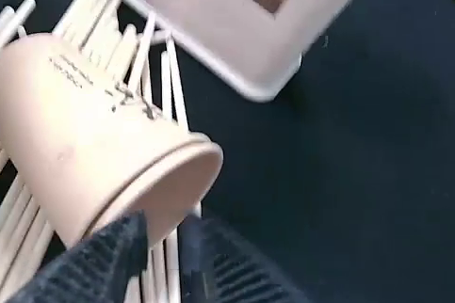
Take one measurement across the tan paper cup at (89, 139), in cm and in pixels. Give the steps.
Physical span ≈ 5.5 cm
Edge pixels: (44, 209), (125, 87)
Span in pixels = √((125 - 44)² + (209 - 87)²) = 146 px
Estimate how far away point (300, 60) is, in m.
0.30
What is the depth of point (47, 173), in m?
0.15
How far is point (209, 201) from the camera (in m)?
0.23
